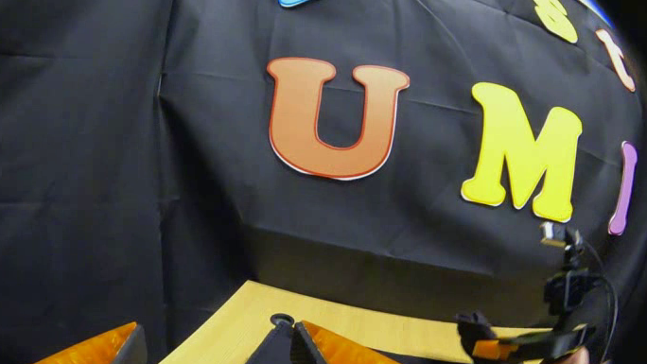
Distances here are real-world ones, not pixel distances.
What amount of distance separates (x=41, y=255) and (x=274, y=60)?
30.29 inches

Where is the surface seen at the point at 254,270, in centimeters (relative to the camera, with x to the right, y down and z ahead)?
(-17.2, 26.6, 74.8)

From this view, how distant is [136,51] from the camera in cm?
58.7

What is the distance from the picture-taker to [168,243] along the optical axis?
0.71 metres

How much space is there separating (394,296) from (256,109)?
61.3cm

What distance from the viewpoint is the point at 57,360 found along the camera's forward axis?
6.1 centimetres

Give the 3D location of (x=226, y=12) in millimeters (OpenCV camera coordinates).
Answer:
(-215, -530, 676)

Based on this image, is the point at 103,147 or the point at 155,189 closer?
the point at 103,147

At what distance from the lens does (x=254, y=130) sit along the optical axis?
69.7cm

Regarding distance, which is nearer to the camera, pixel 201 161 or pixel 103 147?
pixel 103 147

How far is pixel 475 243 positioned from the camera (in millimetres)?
630

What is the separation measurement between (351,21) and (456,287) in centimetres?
76.2

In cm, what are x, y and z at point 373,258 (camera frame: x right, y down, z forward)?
(12.1, 19.2, 67.0)

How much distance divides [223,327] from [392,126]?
0.60 meters

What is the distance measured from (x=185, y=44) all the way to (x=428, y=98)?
614 mm

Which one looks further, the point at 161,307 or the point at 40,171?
the point at 161,307

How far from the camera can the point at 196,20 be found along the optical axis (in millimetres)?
658

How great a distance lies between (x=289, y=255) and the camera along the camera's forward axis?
70.9 centimetres

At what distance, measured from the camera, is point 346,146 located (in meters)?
0.68

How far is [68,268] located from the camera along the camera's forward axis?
0.47 m

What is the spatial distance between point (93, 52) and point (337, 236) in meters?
0.75
